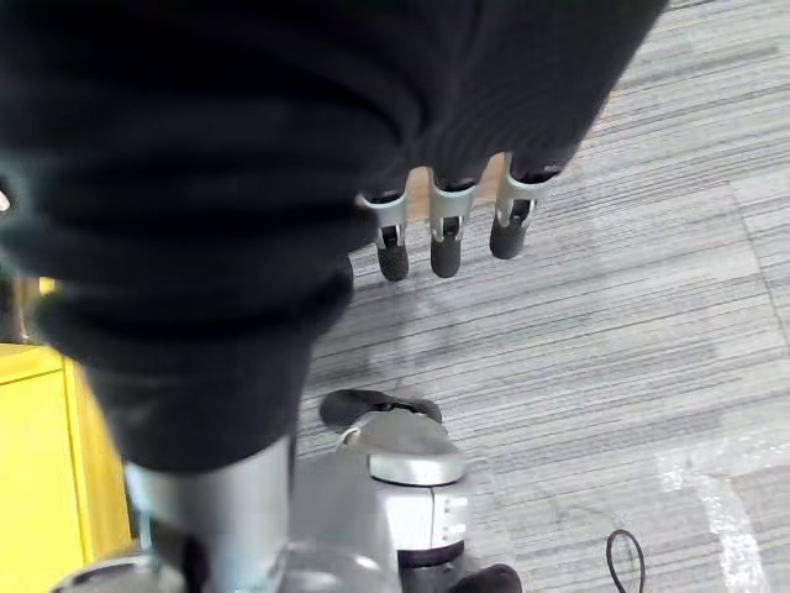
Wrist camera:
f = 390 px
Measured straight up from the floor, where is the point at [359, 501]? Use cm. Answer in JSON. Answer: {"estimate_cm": 38.5}
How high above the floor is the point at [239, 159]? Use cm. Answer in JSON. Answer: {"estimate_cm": 60.8}
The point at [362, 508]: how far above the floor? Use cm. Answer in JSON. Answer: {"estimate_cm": 38.8}
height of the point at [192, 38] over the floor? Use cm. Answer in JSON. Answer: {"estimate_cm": 61.8}
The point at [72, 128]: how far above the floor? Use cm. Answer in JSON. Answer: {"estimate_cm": 61.7}
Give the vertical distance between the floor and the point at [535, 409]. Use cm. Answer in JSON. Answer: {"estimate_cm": 0.0}
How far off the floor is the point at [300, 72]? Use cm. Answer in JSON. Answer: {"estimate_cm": 61.0}
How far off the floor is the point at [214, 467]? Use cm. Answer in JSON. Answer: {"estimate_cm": 57.1}
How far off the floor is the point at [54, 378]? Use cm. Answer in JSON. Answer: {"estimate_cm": 22.7}
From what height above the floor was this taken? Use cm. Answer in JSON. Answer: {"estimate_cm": 65.6}
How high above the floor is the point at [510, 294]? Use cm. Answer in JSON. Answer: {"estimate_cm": 0.0}
